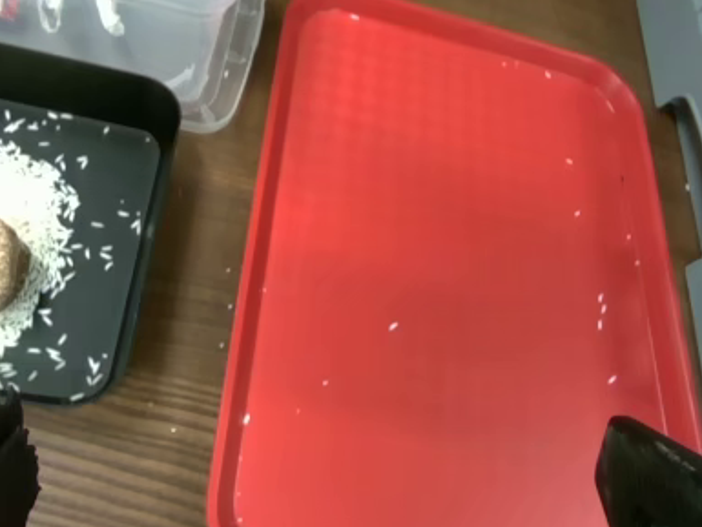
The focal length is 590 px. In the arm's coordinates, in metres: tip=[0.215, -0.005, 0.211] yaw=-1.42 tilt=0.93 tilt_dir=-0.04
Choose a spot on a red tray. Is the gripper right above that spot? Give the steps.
Red tray: pixel (458, 318)
Going straight down, the gripper lands at: (196, 497)
Error right in the picture ≈ 0.152 m
Error up in the picture ≈ 0.106 m
Picture right, in the arm's axes = (cos(yaw), sin(yaw)) = (cos(-1.42), sin(-1.42)) = (0.150, -0.989)
Picture up, in the arm's axes = (-sin(yaw), cos(yaw)) = (0.989, 0.150)
Move = error right × picture right + error up × picture up = 0.152 × (0.150, -0.989) + 0.106 × (0.989, 0.150) = (0.128, -0.134) m
Goal = tip + move = (0.215, -0.005) + (0.128, -0.134) = (0.343, -0.139) m
Distance to move = √(0.128² + (-0.134)²) = 0.185 m
Lined up (within 0.02 m)? 0.185 ≥ 0.02, so no
